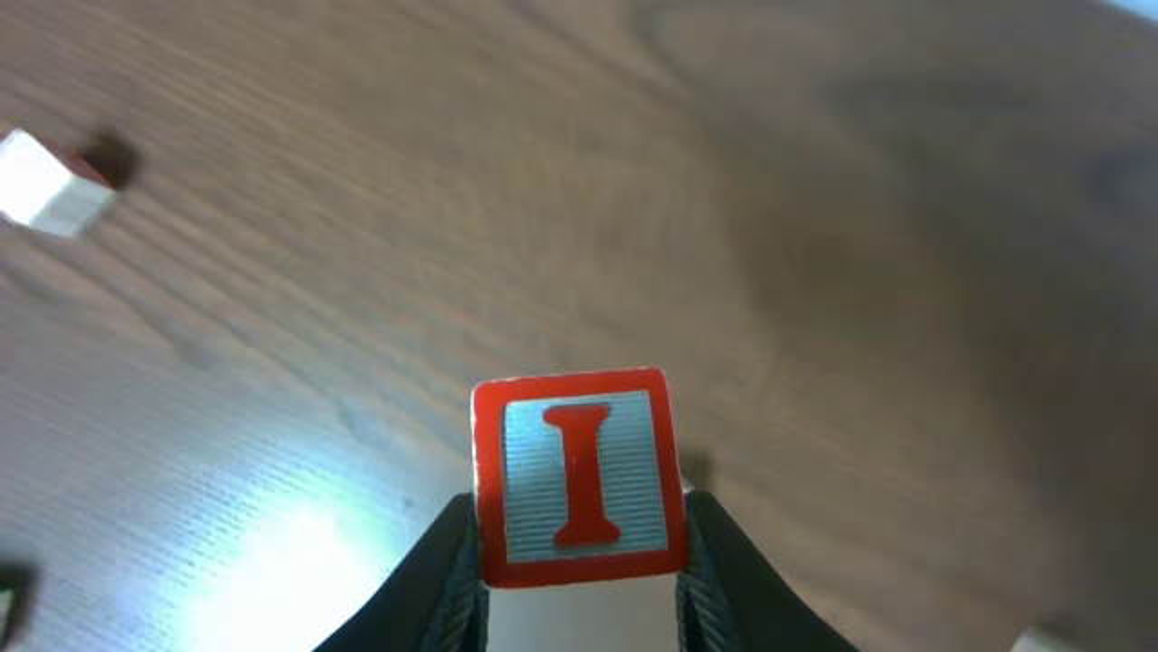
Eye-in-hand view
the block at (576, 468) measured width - 3.0 centimeters
